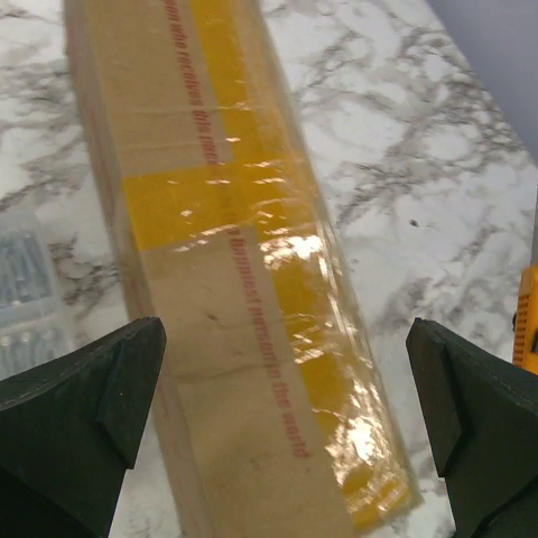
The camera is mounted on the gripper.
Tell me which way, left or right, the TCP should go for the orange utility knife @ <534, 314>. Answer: right
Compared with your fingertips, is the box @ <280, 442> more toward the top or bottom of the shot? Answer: bottom
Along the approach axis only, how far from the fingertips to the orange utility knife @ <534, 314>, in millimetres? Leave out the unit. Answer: 54
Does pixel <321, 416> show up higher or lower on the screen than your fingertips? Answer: lower
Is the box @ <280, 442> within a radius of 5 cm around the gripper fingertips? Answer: no
